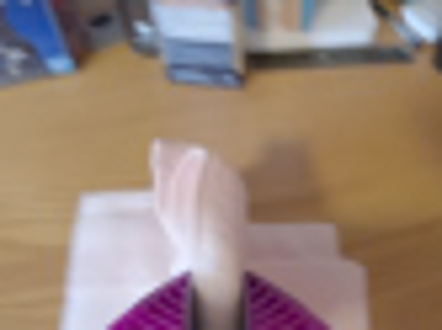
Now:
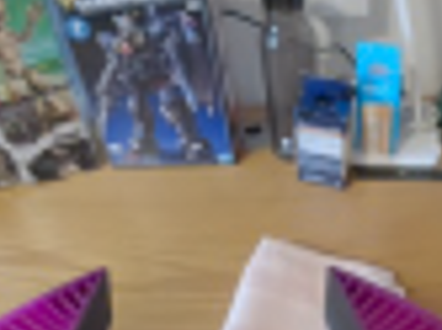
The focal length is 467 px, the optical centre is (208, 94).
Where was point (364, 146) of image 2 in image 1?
[263, 22]
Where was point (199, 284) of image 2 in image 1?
[43, 272]
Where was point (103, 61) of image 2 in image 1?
out of view
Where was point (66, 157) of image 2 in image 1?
out of view
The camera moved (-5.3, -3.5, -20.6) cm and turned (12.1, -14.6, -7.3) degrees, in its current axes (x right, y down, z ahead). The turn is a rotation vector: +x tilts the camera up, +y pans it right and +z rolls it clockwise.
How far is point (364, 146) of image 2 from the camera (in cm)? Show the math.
In image 1: (263, 22)
Lens distortion: too large to triangulate
Estimated depth: about 60.7 cm
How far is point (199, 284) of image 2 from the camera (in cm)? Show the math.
In image 1: (43, 272)
Lens distortion: too large to triangulate
Estimated depth: about 50.5 cm
